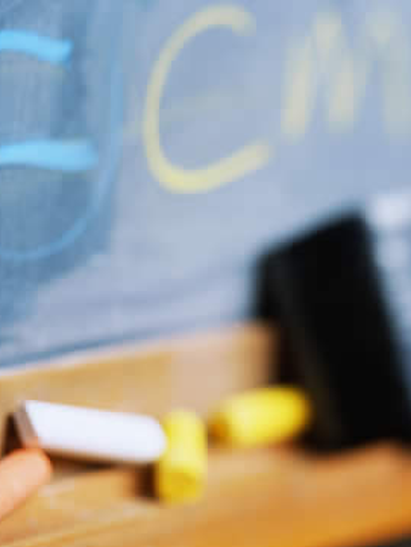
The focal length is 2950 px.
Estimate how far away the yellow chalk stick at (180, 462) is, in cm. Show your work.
Edges: (182, 410), (178, 503)
True size ≈ 2.2 cm
Apparent size = √((182 - 178)² + (503 - 410)²) = 93 px
Distance from the camera = focal length · true size / apparent size = 2950 · 2.2 / 93 = 69.8 cm
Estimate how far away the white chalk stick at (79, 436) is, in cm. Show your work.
Edges: (13, 423), (166, 443)
True size ≈ 3.6 cm
Apparent size = √((166 - 13)² + (443 - 423)²) = 154 px
Distance from the camera = focal length · true size / apparent size = 2950 · 3.6 / 154 = 69.0 cm
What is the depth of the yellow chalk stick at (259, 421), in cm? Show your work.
Edges: (207, 426), (311, 410)
True size ≈ 2.6 cm
Apparent size = √((311 - 207)² + (426 - 410)²) = 105 px
Distance from the camera = focal length · true size / apparent size = 2950 · 2.6 / 105 = 73.0 cm
